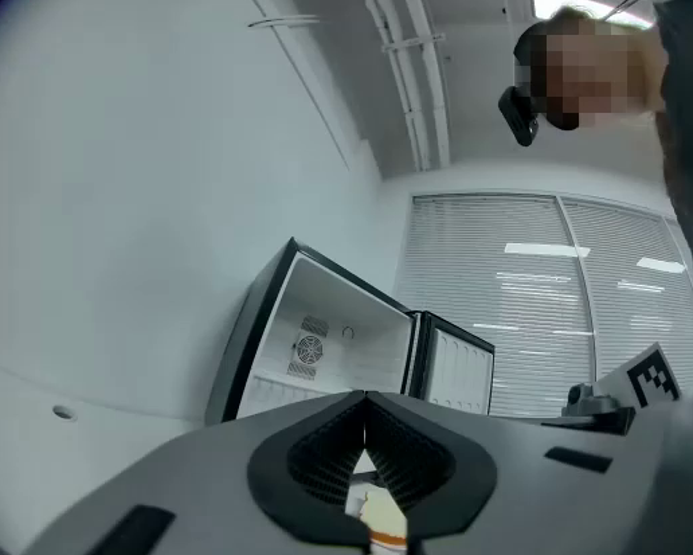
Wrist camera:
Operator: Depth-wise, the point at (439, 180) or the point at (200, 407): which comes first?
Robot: The point at (200, 407)
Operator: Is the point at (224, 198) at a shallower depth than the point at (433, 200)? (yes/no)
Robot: Yes
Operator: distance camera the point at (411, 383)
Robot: About 0.47 m
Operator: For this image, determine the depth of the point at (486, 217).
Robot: About 1.21 m
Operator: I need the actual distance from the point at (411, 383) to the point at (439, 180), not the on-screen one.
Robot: About 1.58 m
